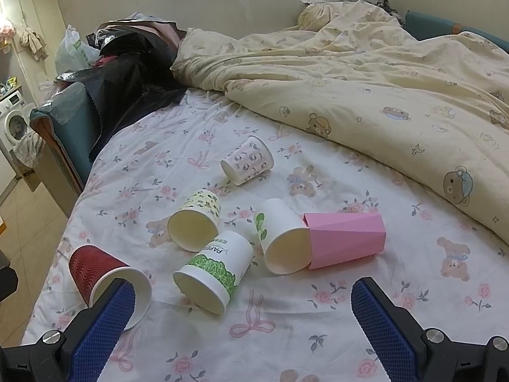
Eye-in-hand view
Prompt: In a camera frame with z pointing forward, is the z-offset from the pink faceted cup at pixel (345, 239) to the small pink-patterned cup at pixel (249, 161) negative or positive?
Response: positive

Prompt: Suppose a depth-based mist overlay is applied to the picture. Which of the small pink-patterned cup at pixel (249, 161) or the green leaf would be hidden less by the mist?
Response: the green leaf

Prompt: If this photo were rotated 90 degrees clockwise, would the pink faceted cup at pixel (345, 239) end up nearer the top or bottom?
Response: bottom

Prompt: From the camera's view, to catch the yellowish patterned cup at pixel (197, 218) before it topples sideways into the pink faceted cup at pixel (345, 239), put the support on its right or left side?
Response: right

Prompt: If pixels are streamed from the bottom row upward, does the small pink-patterned cup at pixel (249, 161) arrive after the green leaf?
Response: yes

Prompt: Which of the two gets the larger horizontal pixel coordinate, the green leaf or the yellowish patterned cup at pixel (197, 218)?
Response: the green leaf

